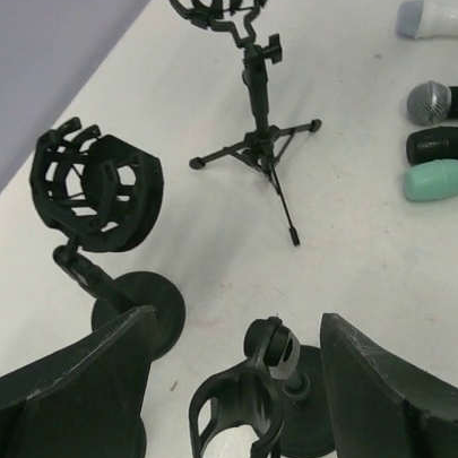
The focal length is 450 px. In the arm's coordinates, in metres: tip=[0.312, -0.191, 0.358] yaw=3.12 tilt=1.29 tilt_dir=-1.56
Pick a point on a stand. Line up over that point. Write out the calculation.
Stand: pixel (273, 391)
Going straight down, the gripper lands at: (250, 349)
Gap right in the image ≈ 0.009 m
Gap up in the image ≈ -0.017 m
Image right, in the arm's axes = (cos(yaw), sin(yaw)) = (cos(3.12), sin(3.12)) = (-1.000, 0.022)
Image up, in the arm's axes = (-sin(yaw), cos(yaw)) = (-0.022, -1.000)
Move = gap right · image right + gap up · image up = 0.009 · (-1.000, 0.022) + (-0.017) · (-0.022, -1.000) = (-0.009, 0.017) m
New position = tip + move = (0.312, -0.191) + (-0.009, 0.017) = (0.303, -0.174) m
Length of the move = √((-0.009)² + 0.017²) = 0.019 m
Lined up before the move (within 0.02 m)? 0.019 < 0.02, so yes
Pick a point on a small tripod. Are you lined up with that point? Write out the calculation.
Small tripod: pixel (253, 150)
Going straight down, the gripper lands at: (250, 349)
Gap right in the image ≈ -0.026 m
Gap up in the image ≈ 0.277 m
Image right, in the arm's axes = (cos(yaw), sin(yaw)) = (cos(3.12), sin(3.12)) = (-1.000, 0.022)
Image up, in the arm's axes = (-sin(yaw), cos(yaw)) = (-0.022, -1.000)
Move = gap right · image right + gap up · image up = -0.026 · (-1.000, 0.022) + 0.277 · (-0.022, -1.000) = (0.020, -0.278) m
New position = tip + move = (0.312, -0.191) + (0.020, -0.278) = (0.332, -0.469) m
Length of the move = √(0.020² + (-0.278)²) = 0.279 m
Lined up (within 0.02 m)? 0.279 ≥ 0.02, so no
